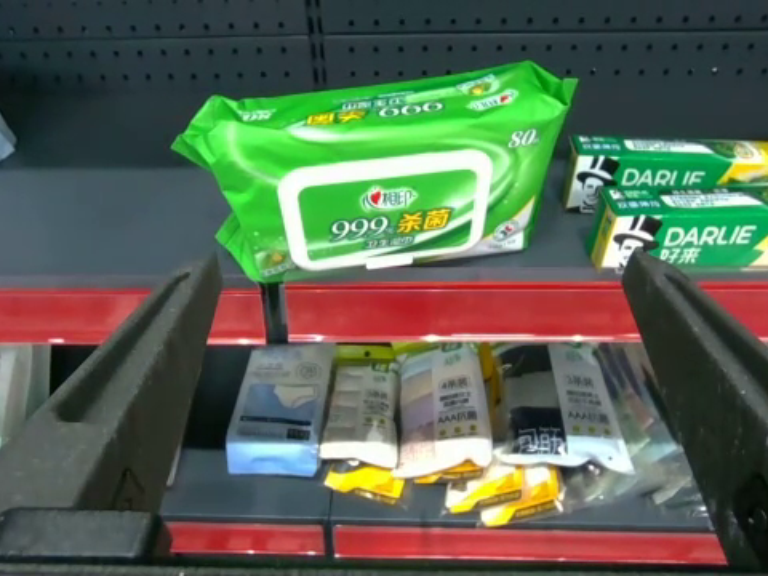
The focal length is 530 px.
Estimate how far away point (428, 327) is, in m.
0.375
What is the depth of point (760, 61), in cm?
55.2
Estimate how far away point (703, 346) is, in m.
0.095
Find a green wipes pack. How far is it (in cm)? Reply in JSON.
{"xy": [378, 176], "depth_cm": 29.4}
